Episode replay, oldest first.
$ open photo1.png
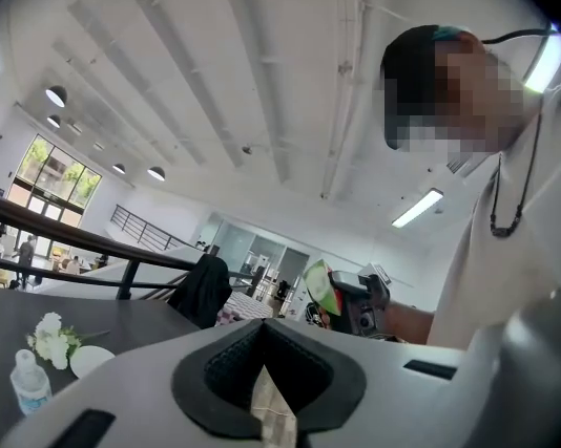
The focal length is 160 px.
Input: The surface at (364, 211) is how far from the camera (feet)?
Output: 11.5 feet.
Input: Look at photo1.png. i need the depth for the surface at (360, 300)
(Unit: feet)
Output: 0.8 feet.
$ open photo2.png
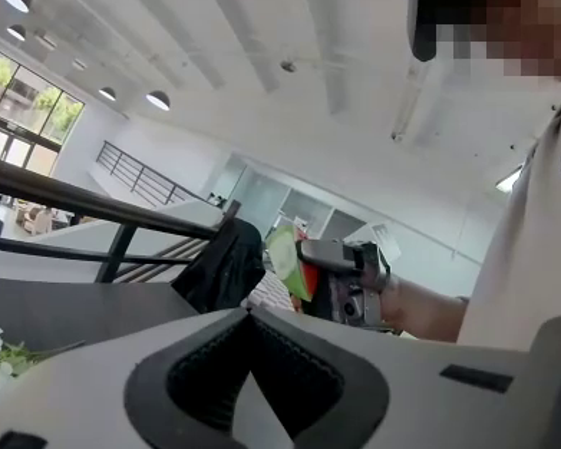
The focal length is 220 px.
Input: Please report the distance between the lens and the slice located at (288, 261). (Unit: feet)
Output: 0.8 feet.
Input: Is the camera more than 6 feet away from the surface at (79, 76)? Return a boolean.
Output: True
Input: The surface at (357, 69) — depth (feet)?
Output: 7.7 feet.
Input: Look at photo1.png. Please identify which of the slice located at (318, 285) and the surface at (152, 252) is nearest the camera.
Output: The slice located at (318, 285).
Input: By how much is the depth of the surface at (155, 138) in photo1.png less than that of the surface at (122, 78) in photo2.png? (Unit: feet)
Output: 1.9 feet.
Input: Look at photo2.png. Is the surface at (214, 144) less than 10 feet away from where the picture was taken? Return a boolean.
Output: False
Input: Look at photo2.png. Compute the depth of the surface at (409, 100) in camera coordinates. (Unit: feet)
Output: 7.1 feet.
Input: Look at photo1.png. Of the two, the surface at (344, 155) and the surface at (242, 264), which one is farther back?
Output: The surface at (242, 264).
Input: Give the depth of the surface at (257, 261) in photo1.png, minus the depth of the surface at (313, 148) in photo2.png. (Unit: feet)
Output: 4.1 feet.
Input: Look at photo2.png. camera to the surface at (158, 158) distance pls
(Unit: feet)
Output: 14.7 feet.
